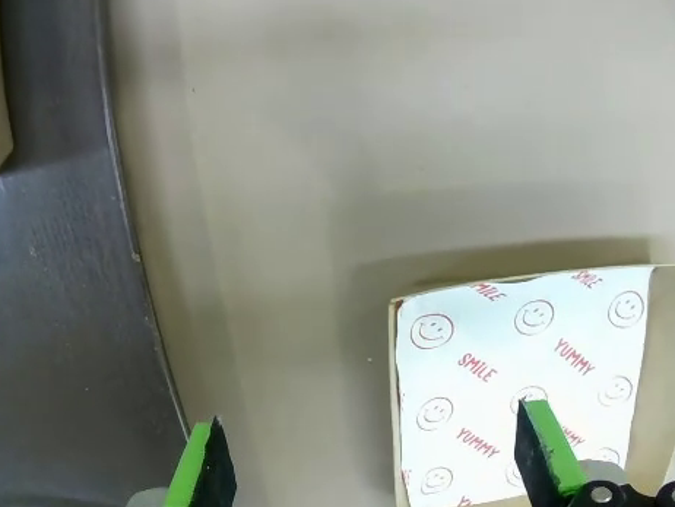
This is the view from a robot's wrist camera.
From the viewpoint of this photo, the matte beige table seen at (427, 89) is seven inches away.
The distance separating the matte beige table seen at (427, 89) and pixel (240, 35) is roughly three inches.
From where the picture was taken, pixel (310, 178) is about eight inches away.
The camera is separated from pixel (536, 311) by eight inches.
Between pixel (104, 437) and pixel (218, 158), the distance is six inches.
